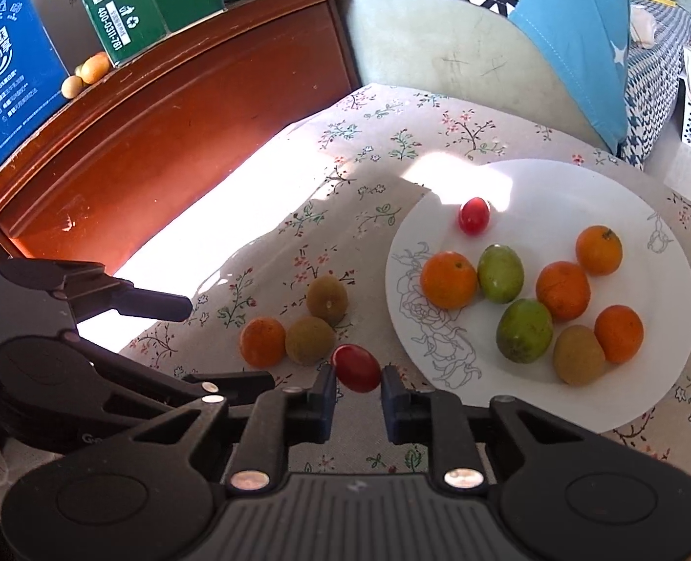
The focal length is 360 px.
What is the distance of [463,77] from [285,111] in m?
0.19

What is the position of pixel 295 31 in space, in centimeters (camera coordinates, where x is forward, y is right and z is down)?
(32.2, -5.5, -26.6)

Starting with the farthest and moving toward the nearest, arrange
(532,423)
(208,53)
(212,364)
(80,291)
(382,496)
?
(208,53) → (212,364) → (80,291) → (532,423) → (382,496)

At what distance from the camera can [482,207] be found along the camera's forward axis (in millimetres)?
214

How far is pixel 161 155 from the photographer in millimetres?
309

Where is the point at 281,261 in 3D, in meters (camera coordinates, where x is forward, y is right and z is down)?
(0.265, -0.047, -0.014)

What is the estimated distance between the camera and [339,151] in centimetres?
32.6

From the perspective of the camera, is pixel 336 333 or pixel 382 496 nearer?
pixel 382 496

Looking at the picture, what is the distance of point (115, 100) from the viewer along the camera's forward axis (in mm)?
238

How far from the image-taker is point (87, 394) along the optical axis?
0.313 feet

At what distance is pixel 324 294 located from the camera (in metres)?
0.21

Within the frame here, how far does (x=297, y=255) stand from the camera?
0.26 meters

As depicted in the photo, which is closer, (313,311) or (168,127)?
(313,311)

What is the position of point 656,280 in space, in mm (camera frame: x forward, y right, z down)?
(159, 184, -1)

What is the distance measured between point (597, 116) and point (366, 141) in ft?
0.70

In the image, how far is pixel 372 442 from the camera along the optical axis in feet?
0.56

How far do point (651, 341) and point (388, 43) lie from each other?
375 millimetres

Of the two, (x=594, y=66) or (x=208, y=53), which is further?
(x=208, y=53)

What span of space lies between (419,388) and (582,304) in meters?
0.10

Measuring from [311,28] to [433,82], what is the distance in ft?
0.48

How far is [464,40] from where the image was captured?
272 millimetres

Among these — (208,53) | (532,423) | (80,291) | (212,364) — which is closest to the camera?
(532,423)

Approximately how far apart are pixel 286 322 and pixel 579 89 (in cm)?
28.6
